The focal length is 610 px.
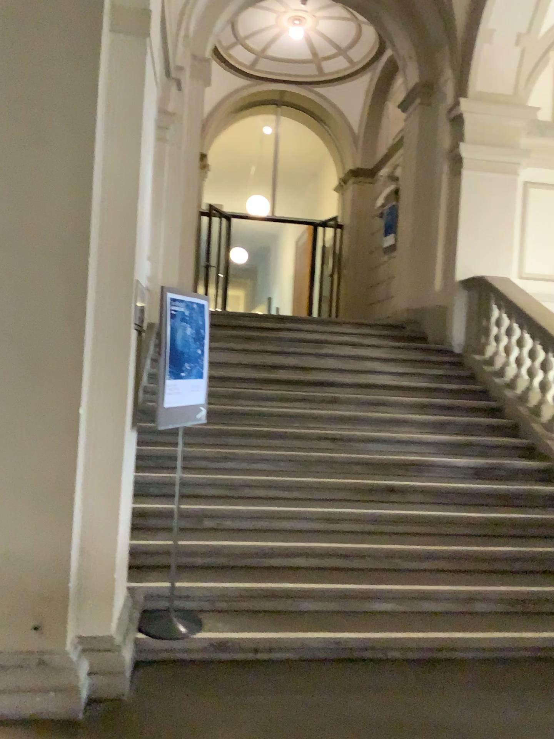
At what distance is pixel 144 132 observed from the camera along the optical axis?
2996mm

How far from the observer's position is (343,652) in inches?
130

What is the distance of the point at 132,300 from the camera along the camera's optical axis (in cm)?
301

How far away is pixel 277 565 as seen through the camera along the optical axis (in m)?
3.87

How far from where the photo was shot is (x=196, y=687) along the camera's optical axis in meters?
2.95

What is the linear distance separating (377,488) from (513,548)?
1025mm

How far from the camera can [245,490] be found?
14.6ft

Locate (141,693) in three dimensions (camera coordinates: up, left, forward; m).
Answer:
(-1.56, 0.63, 2.89)

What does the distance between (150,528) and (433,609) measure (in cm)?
182

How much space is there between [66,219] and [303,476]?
272 cm

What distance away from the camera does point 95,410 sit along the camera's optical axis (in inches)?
114

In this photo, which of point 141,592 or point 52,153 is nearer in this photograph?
point 52,153

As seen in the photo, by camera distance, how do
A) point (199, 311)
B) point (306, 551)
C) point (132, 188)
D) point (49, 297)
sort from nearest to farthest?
1. point (49, 297)
2. point (132, 188)
3. point (199, 311)
4. point (306, 551)

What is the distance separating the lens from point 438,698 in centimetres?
296

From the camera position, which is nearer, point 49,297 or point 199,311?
point 49,297

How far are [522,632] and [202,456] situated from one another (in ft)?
8.09

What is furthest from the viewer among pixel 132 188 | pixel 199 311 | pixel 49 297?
pixel 199 311

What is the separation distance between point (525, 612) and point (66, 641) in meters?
2.63

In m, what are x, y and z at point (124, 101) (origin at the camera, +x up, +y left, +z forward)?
(1.24, 0.72, 2.91)

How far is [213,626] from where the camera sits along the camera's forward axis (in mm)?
3344

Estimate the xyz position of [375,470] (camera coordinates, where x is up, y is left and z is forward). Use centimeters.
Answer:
(-87, -79, 488)

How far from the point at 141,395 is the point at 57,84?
153 cm

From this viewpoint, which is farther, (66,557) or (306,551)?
(306,551)
